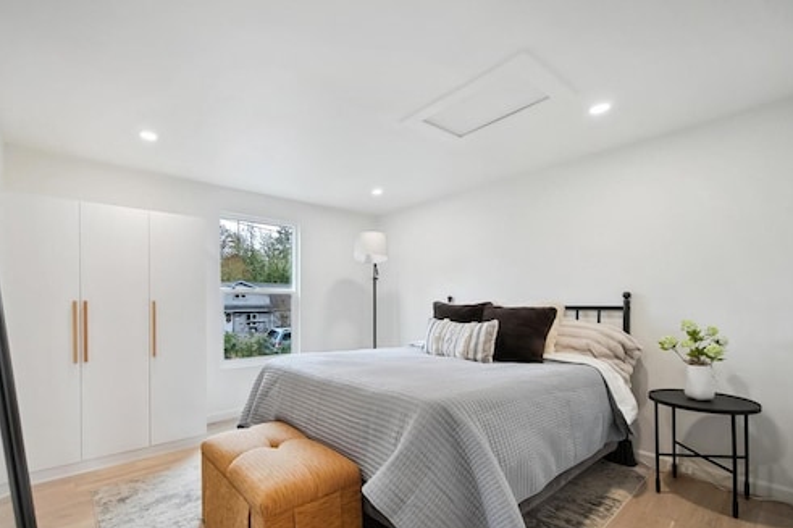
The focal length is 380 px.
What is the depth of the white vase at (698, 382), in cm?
223.0
